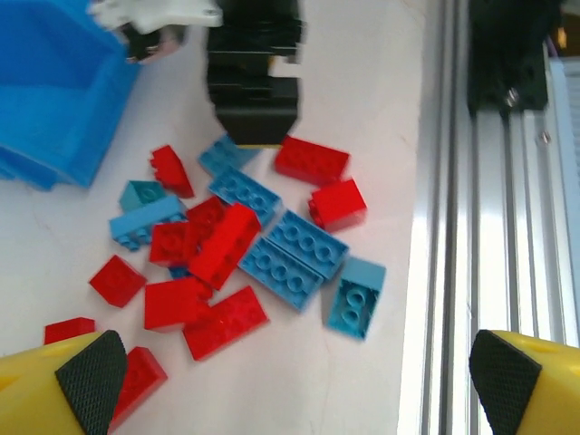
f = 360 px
Question: Determine whether the gripper is lined up with the bricks at (294, 258) to a tolerance of 0.05 meters.
Answer: No.

Question: Please estimate how far the bricks at (294, 258) lies ahead of the gripper tips along its pointing axis. A rough figure will do.
Answer: 0.18 meters from the fingertips.

